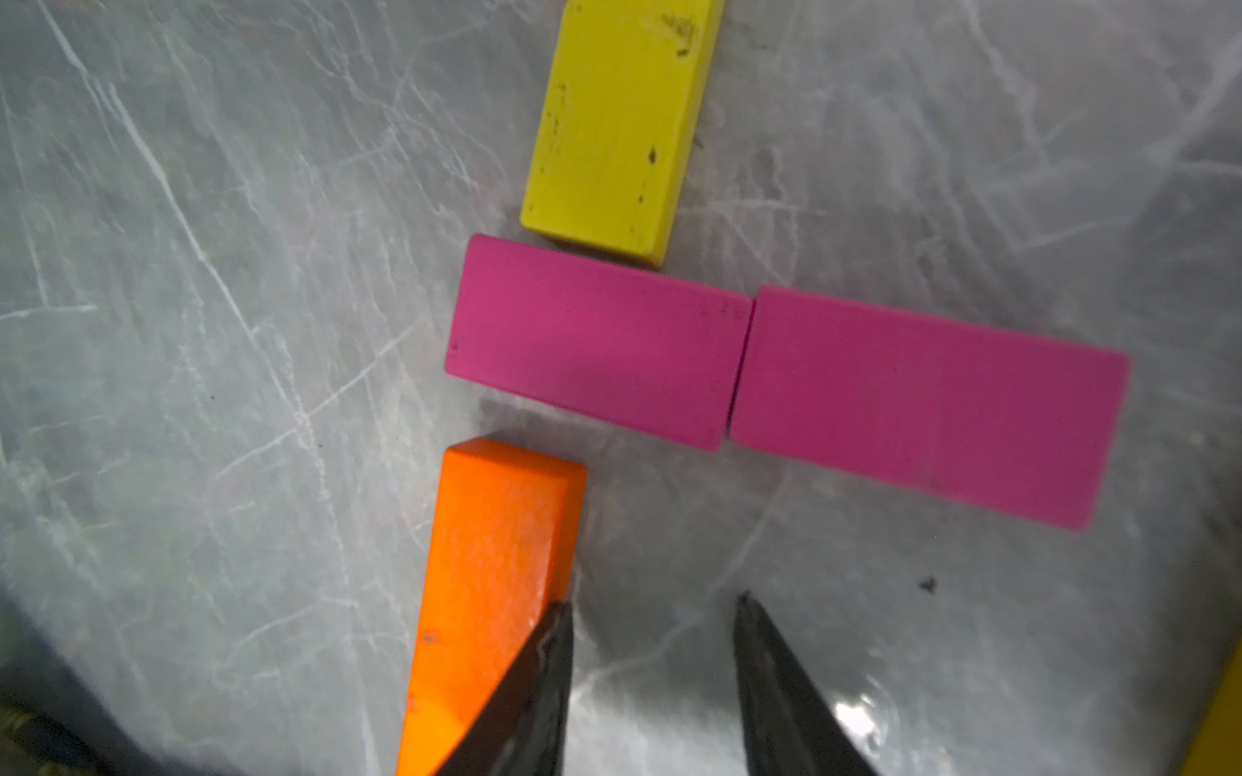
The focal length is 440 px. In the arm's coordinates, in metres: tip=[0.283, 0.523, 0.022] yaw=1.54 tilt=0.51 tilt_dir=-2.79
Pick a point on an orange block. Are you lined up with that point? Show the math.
Orange block: pixel (511, 491)
Spot straight below the gripper: (642, 616)
Offset right in the picture ≈ -0.025 m
Offset up in the picture ≈ 0.028 m
Picture right, in the arm's axes = (cos(yaw), sin(yaw)) = (cos(1.54), sin(1.54)) = (0.031, 1.000)
Picture up, in the arm's axes = (-sin(yaw), cos(yaw)) = (-1.000, 0.031)
Move = offset right · picture right + offset up · picture up = -0.025 · (0.031, 1.000) + 0.028 · (-1.000, 0.031) = (-0.029, -0.024) m
Target = tip + move = (0.283, 0.523) + (-0.029, -0.024) = (0.254, 0.499) m
Length of the move = √((-0.029)² + (-0.024)²) = 0.038 m
Lined up (within 0.02 m)? 0.038 ≥ 0.02, so no
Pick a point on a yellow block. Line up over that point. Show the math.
Yellow block: pixel (631, 63)
Spot straight below the gripper: (642, 616)
Offset right in the picture ≈ 0.000 m
Offset up in the picture ≈ 0.106 m
Picture right, in the arm's axes = (cos(yaw), sin(yaw)) = (cos(1.54), sin(1.54)) = (0.031, 1.000)
Picture up, in the arm's axes = (-sin(yaw), cos(yaw)) = (-1.000, 0.031)
Move = offset right · picture right + offset up · picture up = 0.000 · (0.031, 1.000) + 0.106 · (-1.000, 0.031) = (-0.106, 0.003) m
Target = tip + move = (0.283, 0.523) + (-0.106, 0.003) = (0.177, 0.526) m
Length of the move = √((-0.106)² + 0.003²) = 0.106 m
Lined up to begin with (within 0.02 m)? 0.106 ≥ 0.02, so no
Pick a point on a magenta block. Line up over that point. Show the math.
Magenta block: pixel (972, 413)
Spot straight below the gripper: (642, 616)
Offset right in the picture ≈ 0.059 m
Offset up in the picture ≈ 0.046 m
Picture right, in the arm's axes = (cos(yaw), sin(yaw)) = (cos(1.54), sin(1.54)) = (0.031, 1.000)
Picture up, in the arm's axes = (-sin(yaw), cos(yaw)) = (-1.000, 0.031)
Move = offset right · picture right + offset up · picture up = 0.059 · (0.031, 1.000) + 0.046 · (-1.000, 0.031) = (-0.044, 0.060) m
Target = tip + move = (0.283, 0.523) + (-0.044, 0.060) = (0.239, 0.583) m
Length of the move = √((-0.044)² + 0.060²) = 0.074 m
Lined up to begin with (within 0.02 m)? 0.074 ≥ 0.02, so no
